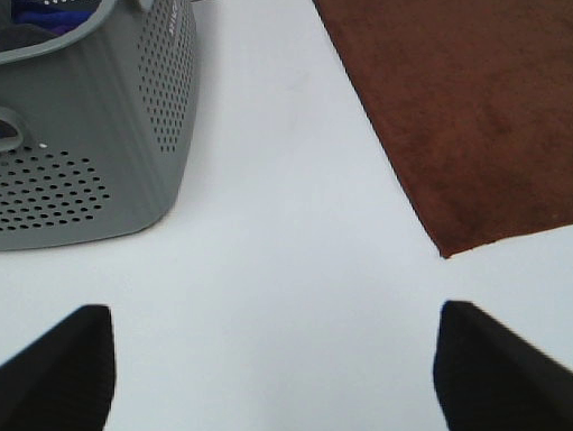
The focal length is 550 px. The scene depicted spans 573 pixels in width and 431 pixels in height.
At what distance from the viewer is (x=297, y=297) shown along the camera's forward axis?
0.407 meters

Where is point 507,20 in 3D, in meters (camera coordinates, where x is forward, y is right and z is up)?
(0.586, 0.232, 0.205)

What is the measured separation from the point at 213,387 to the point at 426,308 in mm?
156

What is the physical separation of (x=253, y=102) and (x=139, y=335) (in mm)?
257

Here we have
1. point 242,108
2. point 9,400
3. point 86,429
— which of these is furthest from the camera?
point 242,108

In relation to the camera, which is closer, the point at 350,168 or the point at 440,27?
the point at 350,168

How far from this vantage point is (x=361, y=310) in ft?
1.301

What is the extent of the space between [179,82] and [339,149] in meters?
0.153

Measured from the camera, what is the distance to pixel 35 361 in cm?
9.1

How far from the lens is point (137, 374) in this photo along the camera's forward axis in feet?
1.253

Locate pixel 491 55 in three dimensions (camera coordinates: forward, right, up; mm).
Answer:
(554, 204, 159)

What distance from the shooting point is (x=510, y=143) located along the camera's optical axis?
480 mm

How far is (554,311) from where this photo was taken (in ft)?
1.257

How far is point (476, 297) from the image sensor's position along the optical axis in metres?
0.395

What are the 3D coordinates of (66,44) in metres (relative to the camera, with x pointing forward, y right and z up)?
(0.300, -0.121, 0.094)

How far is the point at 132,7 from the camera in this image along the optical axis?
36.2cm

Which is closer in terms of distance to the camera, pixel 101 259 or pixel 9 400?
pixel 9 400

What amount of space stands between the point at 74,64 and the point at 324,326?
0.768 ft

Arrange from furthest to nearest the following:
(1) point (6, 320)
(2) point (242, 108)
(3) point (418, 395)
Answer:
(2) point (242, 108) → (1) point (6, 320) → (3) point (418, 395)

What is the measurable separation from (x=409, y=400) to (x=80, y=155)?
0.877ft

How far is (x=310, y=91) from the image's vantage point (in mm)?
549

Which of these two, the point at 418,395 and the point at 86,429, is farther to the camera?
the point at 418,395

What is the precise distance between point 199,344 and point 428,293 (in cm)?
16.7
